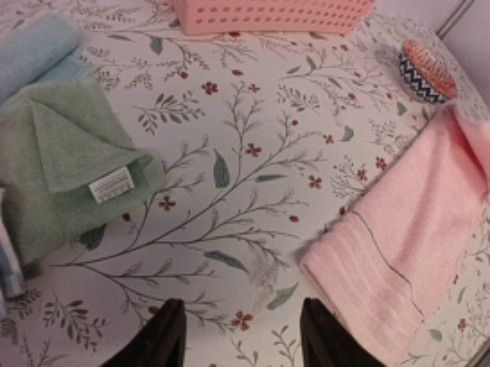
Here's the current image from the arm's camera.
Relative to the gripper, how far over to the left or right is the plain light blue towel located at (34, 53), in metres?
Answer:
Maybe 0.197 m to the left.
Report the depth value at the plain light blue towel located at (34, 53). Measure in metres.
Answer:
Close to 0.172 m.
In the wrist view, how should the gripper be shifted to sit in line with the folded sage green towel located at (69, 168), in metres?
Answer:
Translate 0.124 m to the left and 0.026 m up.
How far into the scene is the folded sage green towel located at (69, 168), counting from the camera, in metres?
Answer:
It's roughly 0.158 m from the lens.
